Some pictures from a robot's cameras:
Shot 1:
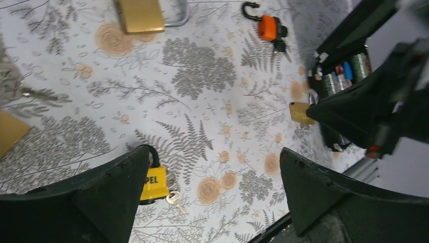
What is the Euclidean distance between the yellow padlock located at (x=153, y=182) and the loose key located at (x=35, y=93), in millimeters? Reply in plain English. Straight-line distance, the yellow padlock located at (x=153, y=182) to the loose key located at (x=35, y=93): 149 millimeters.
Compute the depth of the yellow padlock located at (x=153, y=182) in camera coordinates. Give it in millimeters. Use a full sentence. The camera is separated from the yellow padlock located at (x=153, y=182) by 249 millimeters.
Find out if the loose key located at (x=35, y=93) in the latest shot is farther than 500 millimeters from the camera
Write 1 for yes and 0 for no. 0
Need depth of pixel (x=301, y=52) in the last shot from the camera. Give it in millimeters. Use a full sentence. Pixel (x=301, y=52) in the last shot has a depth from the camera of 490 millimeters.
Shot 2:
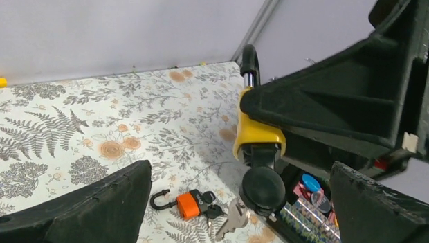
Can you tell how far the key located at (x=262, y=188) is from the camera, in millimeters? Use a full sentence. The key located at (x=262, y=188) has a depth from the camera of 141 millimeters.
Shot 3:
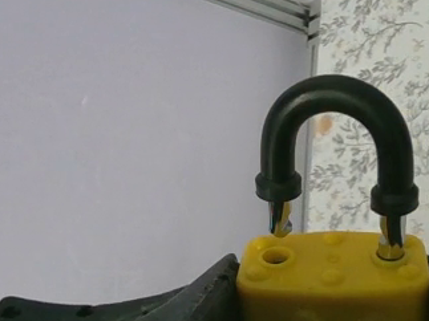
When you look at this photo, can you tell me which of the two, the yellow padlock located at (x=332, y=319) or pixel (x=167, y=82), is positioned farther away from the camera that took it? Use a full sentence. Checking the yellow padlock located at (x=332, y=319) against pixel (x=167, y=82), the farther from the camera turns out to be pixel (x=167, y=82).
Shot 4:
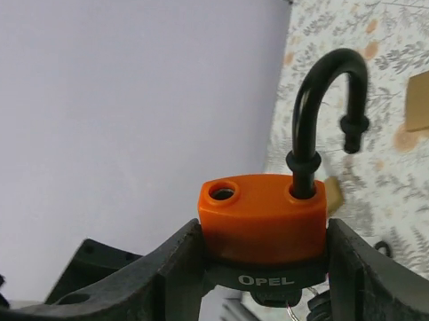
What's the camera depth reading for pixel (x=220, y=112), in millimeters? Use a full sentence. From the look of it, pixel (x=220, y=112) is 864 millimeters from the camera.
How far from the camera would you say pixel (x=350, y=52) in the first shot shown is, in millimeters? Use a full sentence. Pixel (x=350, y=52) in the first shot shown appears at a camera distance of 561 millimeters.
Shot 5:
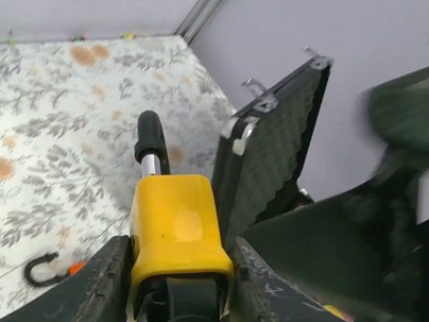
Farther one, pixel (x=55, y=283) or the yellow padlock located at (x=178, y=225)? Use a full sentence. Of pixel (x=55, y=283) and the yellow padlock located at (x=178, y=225), the more remote from the camera is pixel (x=55, y=283).
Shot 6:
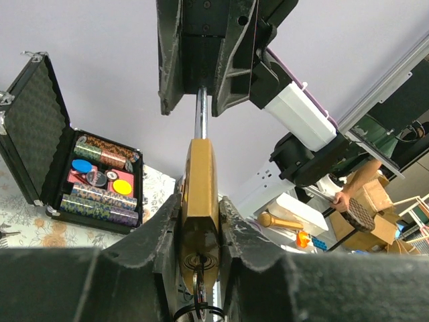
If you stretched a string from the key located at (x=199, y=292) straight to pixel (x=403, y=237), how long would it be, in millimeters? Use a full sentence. Pixel (x=403, y=237) lies at a distance from the key located at (x=199, y=292) of about 4593 millimeters.
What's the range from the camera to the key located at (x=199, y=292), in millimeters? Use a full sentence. From the viewpoint of this photo, the key located at (x=199, y=292) is 109 millimeters away.
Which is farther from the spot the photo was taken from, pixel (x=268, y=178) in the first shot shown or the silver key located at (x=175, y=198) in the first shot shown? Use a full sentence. Of pixel (x=268, y=178) in the first shot shown and the silver key located at (x=175, y=198) in the first shot shown, the more distant from the viewpoint is pixel (x=268, y=178) in the first shot shown.
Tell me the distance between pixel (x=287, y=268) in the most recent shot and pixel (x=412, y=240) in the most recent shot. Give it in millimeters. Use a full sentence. In the real scene, pixel (x=287, y=268) in the most recent shot and pixel (x=412, y=240) in the most recent shot are separated by 4467 millimeters, point to point.
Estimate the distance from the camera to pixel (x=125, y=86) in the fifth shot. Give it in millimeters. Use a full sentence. From where the picture was taken, pixel (x=125, y=86) in the fifth shot is about 703 millimeters away.
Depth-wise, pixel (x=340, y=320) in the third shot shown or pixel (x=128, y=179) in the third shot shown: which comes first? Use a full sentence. Checking pixel (x=340, y=320) in the third shot shown against pixel (x=128, y=179) in the third shot shown, the one with less depth is pixel (x=340, y=320) in the third shot shown.
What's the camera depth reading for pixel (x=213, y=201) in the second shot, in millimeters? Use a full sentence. The depth at pixel (x=213, y=201) in the second shot is 537 millimeters.
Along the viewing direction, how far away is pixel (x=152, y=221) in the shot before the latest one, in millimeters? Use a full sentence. The distance between the camera and pixel (x=152, y=221) in the shot before the latest one comes out to 123 millimeters.
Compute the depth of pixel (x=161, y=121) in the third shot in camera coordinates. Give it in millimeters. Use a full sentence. From where the picture was taken, pixel (x=161, y=121) in the third shot is about 783 millimeters away.
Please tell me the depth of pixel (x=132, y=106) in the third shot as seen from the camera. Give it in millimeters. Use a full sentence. The distance from the camera to pixel (x=132, y=106) in the third shot is 768 millimeters.
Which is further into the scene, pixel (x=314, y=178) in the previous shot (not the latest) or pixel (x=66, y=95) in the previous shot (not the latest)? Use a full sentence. Measured from the camera, the farther of pixel (x=314, y=178) in the previous shot (not the latest) and pixel (x=66, y=95) in the previous shot (not the latest) is pixel (x=314, y=178) in the previous shot (not the latest).
